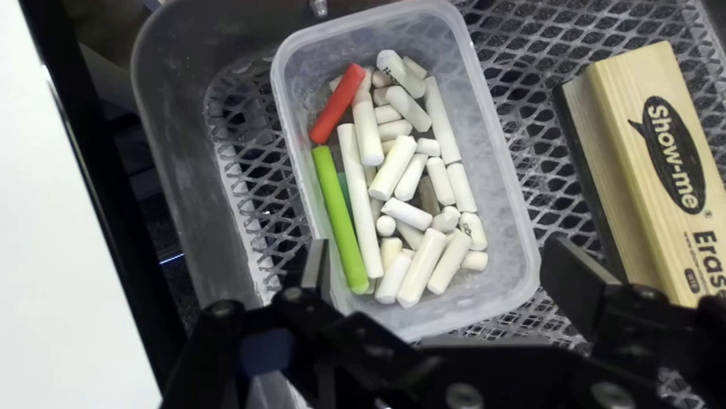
Judging by eye, the wooden eraser seen at (x=641, y=182) is 0.176 m from the camera.
Of the tabletop seen at (x=51, y=238) and the translucent tub seen at (x=504, y=243), the one in front from the camera's view is the tabletop.
Seen from the camera, the thick white stick seen at (x=421, y=267) lies at a depth of 0.193 m.
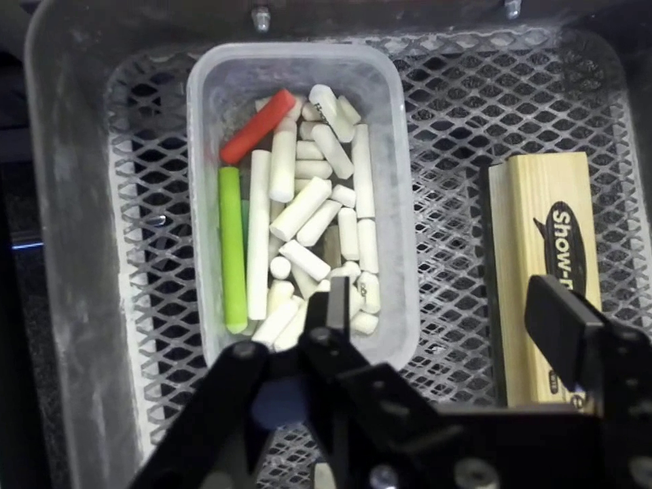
Judging by eye, the wooden eraser seen at (x=553, y=184) is 0.215 m from the camera.
Seen from the camera, the spot at pixel (x=240, y=280) lies at a depth of 0.214 m.
